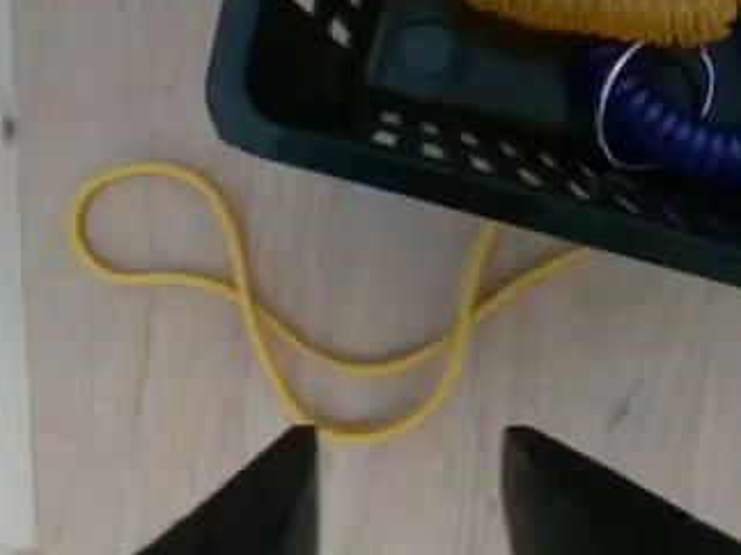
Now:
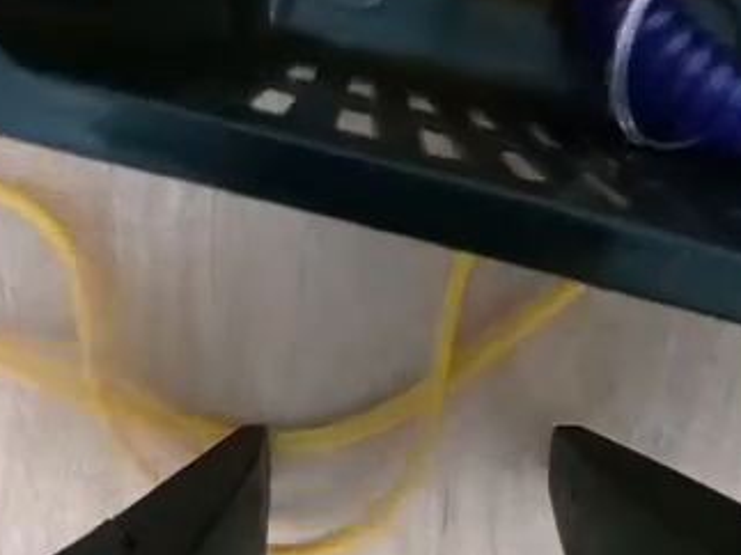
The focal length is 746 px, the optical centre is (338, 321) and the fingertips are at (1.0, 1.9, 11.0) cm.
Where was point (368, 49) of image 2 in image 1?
[433, 101]
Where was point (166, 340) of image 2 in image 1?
[284, 284]
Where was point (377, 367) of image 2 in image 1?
[426, 305]
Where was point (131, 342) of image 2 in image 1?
[259, 287]
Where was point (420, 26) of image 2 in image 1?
[470, 86]
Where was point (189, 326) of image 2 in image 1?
[301, 275]
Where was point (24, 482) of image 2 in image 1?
[173, 401]
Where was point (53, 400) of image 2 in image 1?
[200, 332]
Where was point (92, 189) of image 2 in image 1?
[239, 173]
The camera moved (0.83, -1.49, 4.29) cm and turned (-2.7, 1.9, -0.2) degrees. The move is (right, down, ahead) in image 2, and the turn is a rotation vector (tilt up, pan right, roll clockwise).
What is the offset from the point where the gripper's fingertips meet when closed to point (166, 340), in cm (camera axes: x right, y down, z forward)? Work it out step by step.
Same point in image 1: (284, 284)
Lens distortion: small
Without the rotation = (284, 284) rotated by (2.7, -1.9, 0.2) degrees = (259, 248)
Parallax in x = 259 - 166 = 93 px
Pixels from centre = 259 - 338 = -79 px
Depth = (focal length · move right - pixels from centre · move ahead) / parallax = (746 · 0.83 - (-79) · 4.29) / 93 = (619.18 - (-338.91)) / 93 = 958.09 / 93 = 10.3 cm
Right of the camera = (x - centre x) · depth / focal length = (166 - 338) · 10.3 / 746 = -2.4 cm
Down from the camera = (y - centre y) · depth / focal length = (340 - 321) · 10.3 / 746 = 0.3 cm
Offset = (right, down, depth) - fingertips = (-2.4, 0.3, 10.3) - (1.0, 1.9, 11.0) = (-3.4, -1.6, -0.7) cm
Is that point where the fingertips would close? maybe
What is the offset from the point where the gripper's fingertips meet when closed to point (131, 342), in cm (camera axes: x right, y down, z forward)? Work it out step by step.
Same point in image 1: (259, 287)
Lens distortion: small
Without the rotation = (259, 287) rotated by (2.7, -1.9, 0.2) degrees = (234, 251)
Parallax in x = 234 - 131 = 103 px
Pixels from centre = 234 - 338 = -104 px
Depth = (focal length · move right - pixels from centre · move ahead) / parallax = (746 · 0.83 - (-104) · 4.29) / 103 = (619.18 - (-446.16)) / 103 = 1065.34 / 103 = 10.3 cm
Right of the camera = (x - centre x) · depth / focal length = (131 - 338) · 10.3 / 746 = -2.9 cm
Down from the camera = (y - centre y) · depth / focal length = (342 - 321) · 10.3 / 746 = 0.3 cm
Offset = (right, down, depth) - fingertips = (-2.9, 0.3, 10.3) - (1.0, 1.9, 11.0) = (-3.9, -1.6, -0.7) cm
Is that point where the fingertips would close? maybe
